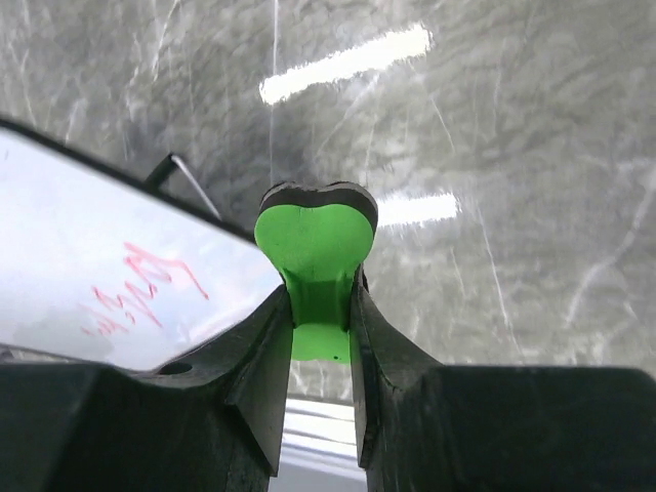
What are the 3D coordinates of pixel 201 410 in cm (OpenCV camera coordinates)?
(-1.6, 1.9, 4.7)

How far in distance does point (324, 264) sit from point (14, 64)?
1.443 ft

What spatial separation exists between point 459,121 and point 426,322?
14.1cm

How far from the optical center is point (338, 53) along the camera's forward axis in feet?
0.81

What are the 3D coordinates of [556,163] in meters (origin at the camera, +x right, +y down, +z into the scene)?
(0.119, -0.044, 0.217)

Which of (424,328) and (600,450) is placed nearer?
(600,450)

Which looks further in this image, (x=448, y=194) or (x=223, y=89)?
(x=223, y=89)

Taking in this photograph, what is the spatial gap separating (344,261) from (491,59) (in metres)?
0.16

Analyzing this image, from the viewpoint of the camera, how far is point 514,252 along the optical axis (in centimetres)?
24.5

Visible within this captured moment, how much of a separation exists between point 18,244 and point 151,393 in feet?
0.88

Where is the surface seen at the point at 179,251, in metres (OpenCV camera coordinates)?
(-0.099, 0.005, 0.254)

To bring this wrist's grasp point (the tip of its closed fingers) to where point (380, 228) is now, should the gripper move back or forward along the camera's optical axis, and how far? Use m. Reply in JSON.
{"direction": "forward", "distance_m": 0.129}

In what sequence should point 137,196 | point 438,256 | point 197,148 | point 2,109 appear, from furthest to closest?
point 2,109 → point 197,148 → point 438,256 → point 137,196

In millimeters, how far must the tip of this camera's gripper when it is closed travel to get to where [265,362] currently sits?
63

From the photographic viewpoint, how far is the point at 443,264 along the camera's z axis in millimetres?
269

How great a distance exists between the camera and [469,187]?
242 millimetres

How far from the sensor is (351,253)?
12.1 cm

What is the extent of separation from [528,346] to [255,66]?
26.3 centimetres

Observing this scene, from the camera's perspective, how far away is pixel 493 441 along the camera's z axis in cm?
3.0

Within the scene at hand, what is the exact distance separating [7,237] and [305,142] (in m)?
0.19

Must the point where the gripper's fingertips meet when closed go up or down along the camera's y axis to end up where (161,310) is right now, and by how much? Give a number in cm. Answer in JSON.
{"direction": "down", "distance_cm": 3.4}

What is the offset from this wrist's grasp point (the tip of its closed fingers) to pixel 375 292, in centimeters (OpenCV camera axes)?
(3.5, 1.8, 15.2)

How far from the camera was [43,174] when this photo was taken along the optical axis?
0.638 ft

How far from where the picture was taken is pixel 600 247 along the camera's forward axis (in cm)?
22.3

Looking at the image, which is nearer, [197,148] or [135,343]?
[197,148]

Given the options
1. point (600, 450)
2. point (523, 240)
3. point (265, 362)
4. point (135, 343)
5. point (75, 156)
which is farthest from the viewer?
point (135, 343)

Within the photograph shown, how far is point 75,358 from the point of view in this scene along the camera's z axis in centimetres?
40.8
